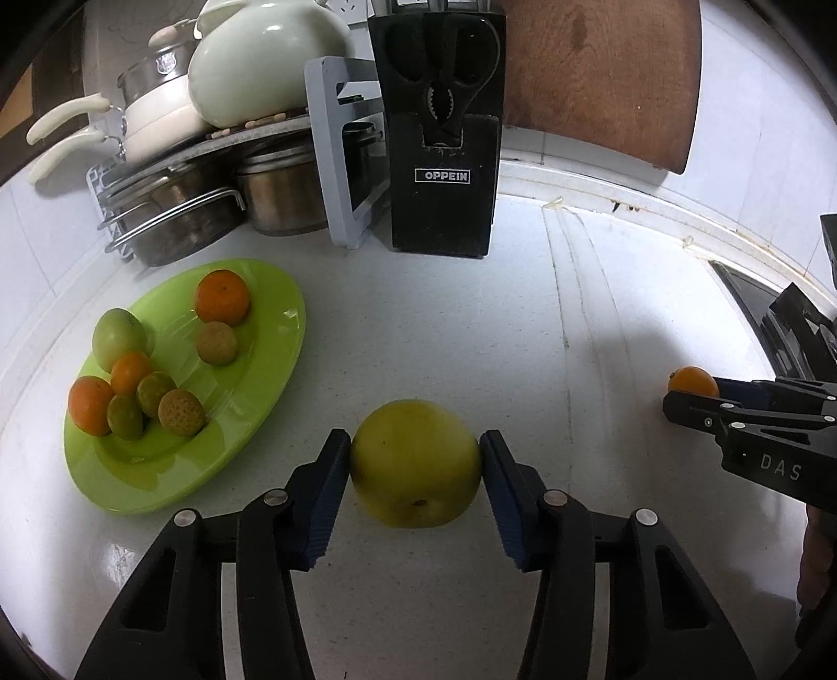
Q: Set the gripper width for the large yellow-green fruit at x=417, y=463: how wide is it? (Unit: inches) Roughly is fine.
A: approximately 2 inches
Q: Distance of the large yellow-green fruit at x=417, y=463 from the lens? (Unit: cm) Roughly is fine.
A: approximately 10 centimetres
